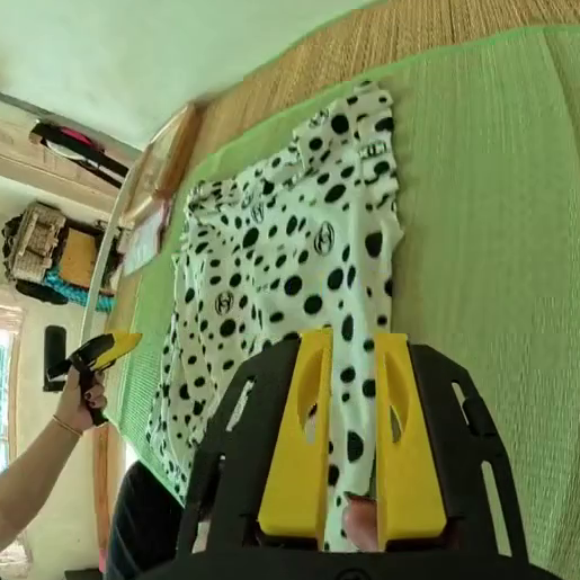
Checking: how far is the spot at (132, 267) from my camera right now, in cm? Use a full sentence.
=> Measured from the camera, the spot at (132, 267) is 101.5 cm away.
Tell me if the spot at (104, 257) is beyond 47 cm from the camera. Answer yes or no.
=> yes
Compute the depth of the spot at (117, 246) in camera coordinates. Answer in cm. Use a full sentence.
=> The camera is separated from the spot at (117, 246) by 248.4 cm.
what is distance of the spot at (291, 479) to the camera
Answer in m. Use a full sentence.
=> From the lens, the spot at (291, 479) is about 0.063 m away.
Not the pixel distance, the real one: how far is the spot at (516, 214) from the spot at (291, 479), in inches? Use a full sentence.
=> The distance separating the spot at (516, 214) and the spot at (291, 479) is roughly 11.0 in.
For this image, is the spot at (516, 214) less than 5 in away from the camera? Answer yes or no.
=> no
